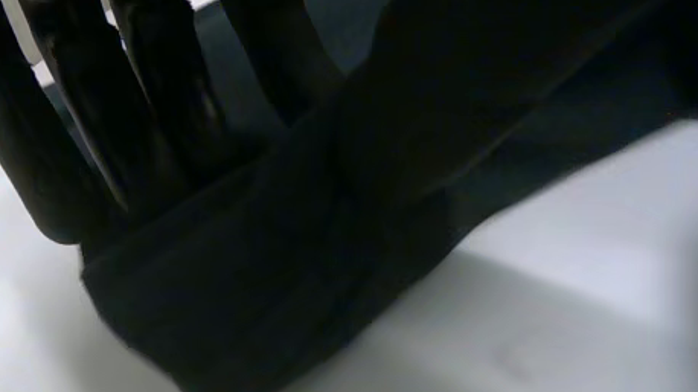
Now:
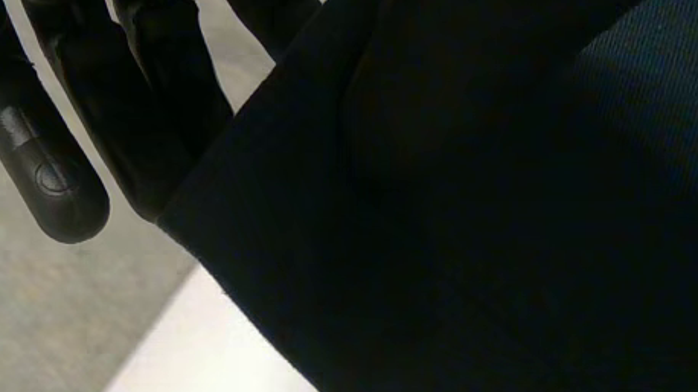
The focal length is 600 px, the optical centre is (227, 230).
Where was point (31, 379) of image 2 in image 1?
out of view
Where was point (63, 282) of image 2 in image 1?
out of view
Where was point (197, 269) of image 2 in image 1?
out of view
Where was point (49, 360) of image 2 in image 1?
out of view
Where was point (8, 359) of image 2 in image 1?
out of view
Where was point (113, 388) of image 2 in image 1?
out of view
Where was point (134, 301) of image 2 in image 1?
out of view
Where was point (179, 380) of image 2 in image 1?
out of view
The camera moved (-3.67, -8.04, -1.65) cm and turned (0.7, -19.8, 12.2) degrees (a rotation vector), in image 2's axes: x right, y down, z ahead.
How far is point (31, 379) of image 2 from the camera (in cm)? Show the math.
Match in image 1: out of view, so can't triangulate
Depth ≈ 56.2 cm
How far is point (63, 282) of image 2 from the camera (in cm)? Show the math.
Match in image 1: out of view, so can't triangulate
Depth ≈ 55.9 cm
